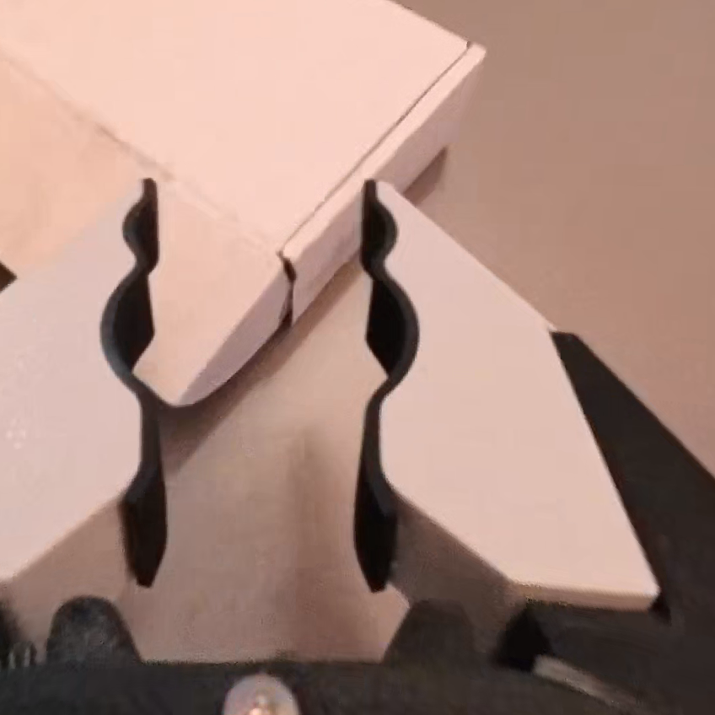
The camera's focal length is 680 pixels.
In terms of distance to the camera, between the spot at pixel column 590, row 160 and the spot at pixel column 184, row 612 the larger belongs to the spot at pixel column 590, row 160.
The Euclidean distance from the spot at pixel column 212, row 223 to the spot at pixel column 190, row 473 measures 0.08 meters.
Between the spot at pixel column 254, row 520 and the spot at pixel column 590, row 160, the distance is 0.19 meters.
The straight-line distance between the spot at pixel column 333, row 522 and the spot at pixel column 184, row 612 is 0.05 meters.
